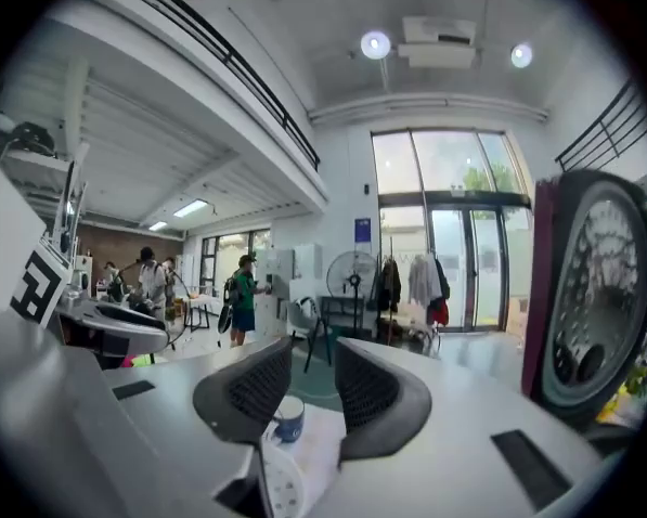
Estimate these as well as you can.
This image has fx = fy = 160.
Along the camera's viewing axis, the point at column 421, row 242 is 2.810 m out.
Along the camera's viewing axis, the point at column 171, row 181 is 2.033 m out.
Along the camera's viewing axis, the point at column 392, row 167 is 3.058 m out.
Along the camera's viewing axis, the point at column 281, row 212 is 3.526 m out.
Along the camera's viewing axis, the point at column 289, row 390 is 1.223 m out.
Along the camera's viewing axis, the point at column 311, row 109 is 3.032 m out.
